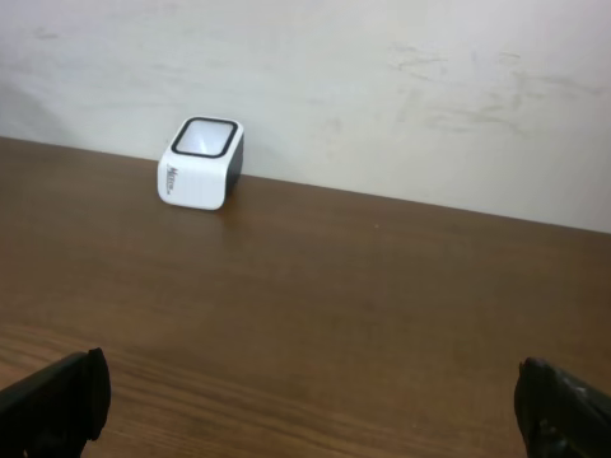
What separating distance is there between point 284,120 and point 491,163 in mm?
300

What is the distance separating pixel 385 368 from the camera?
330 millimetres

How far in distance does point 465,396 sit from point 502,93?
0.391 metres

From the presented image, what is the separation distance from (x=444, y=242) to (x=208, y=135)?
1.130ft

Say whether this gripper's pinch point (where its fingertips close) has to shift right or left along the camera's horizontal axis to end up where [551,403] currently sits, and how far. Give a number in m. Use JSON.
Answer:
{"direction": "right", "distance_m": 0.050}

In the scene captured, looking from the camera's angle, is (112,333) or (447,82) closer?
(112,333)

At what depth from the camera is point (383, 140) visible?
0.592 meters

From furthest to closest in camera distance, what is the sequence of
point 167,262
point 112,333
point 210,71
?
point 210,71
point 167,262
point 112,333

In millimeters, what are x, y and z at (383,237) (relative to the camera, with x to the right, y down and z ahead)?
(98, 10, 520)

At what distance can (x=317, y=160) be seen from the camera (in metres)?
0.628

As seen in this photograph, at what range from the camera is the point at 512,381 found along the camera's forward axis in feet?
1.085

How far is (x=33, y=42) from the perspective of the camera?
2.078 feet

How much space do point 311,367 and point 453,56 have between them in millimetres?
421

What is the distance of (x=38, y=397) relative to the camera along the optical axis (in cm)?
7.4

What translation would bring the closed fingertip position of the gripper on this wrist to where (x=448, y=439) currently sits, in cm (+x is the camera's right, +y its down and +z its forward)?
(9.8, 10.8, 18.4)

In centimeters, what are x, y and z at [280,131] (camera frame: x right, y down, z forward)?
(-3.7, -14.6, 61.9)

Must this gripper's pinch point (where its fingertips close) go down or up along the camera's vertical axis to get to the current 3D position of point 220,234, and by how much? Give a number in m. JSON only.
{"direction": "up", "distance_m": 0.028}

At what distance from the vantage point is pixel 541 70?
1.655ft

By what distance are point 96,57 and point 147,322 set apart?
476 millimetres

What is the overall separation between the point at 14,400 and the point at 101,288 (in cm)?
34.5

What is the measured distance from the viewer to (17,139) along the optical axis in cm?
71.6

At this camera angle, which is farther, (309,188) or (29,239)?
(309,188)

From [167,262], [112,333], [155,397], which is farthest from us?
[167,262]

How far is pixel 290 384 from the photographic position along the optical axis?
0.307 m

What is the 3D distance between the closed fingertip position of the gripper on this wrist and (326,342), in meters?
0.262

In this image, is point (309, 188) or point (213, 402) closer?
point (213, 402)

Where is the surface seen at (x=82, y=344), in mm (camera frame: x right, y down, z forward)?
(-176, 91, 323)
